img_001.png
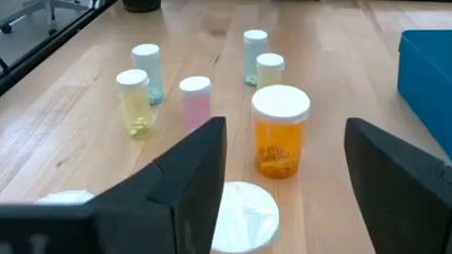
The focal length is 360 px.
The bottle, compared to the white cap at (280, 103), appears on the left side in the image.
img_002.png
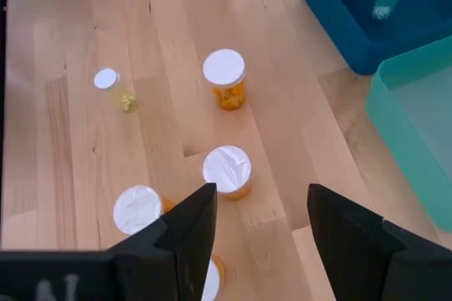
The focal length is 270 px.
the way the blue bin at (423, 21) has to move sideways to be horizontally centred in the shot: left.
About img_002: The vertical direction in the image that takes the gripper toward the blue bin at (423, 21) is up.
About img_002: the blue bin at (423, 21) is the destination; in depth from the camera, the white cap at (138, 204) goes farther
